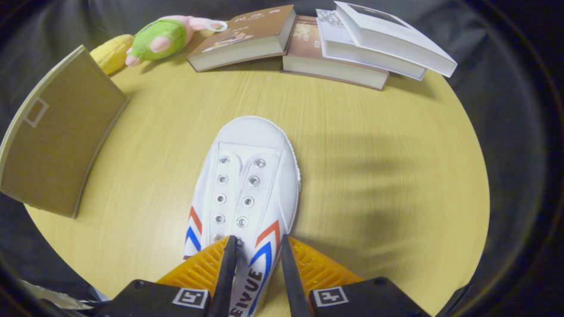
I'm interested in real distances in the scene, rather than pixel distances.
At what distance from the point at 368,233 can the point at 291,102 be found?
204 mm

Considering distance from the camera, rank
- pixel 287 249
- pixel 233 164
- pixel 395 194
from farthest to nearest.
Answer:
pixel 395 194 > pixel 233 164 > pixel 287 249

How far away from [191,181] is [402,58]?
13.51 inches

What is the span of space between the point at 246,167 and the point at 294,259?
0.094 m

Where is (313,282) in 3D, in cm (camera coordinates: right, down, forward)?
(1.9, 7.4, 8.2)

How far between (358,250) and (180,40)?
504 mm

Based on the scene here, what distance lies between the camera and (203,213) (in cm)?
15.0

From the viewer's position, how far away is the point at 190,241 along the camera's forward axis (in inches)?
5.46

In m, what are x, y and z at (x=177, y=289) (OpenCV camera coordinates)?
(-0.046, 0.069, 0.060)

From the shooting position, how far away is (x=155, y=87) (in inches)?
11.35

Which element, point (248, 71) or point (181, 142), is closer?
point (181, 142)

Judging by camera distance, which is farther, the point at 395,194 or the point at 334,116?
the point at 334,116

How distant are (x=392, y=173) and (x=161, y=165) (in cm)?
28.4

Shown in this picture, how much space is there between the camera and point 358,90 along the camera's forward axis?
0.862 feet

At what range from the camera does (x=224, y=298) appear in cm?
6.9

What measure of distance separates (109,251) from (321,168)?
0.319 meters

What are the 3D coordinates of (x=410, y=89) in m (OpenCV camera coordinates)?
(0.233, -0.142, 0.273)

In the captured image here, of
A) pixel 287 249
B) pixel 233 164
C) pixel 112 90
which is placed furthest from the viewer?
pixel 112 90

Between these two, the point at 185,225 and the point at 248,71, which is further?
the point at 248,71

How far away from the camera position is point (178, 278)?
75 millimetres

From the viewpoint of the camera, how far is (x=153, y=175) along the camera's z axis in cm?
20.9

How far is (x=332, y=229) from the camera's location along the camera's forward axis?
0.180 m

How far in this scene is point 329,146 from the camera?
221 mm
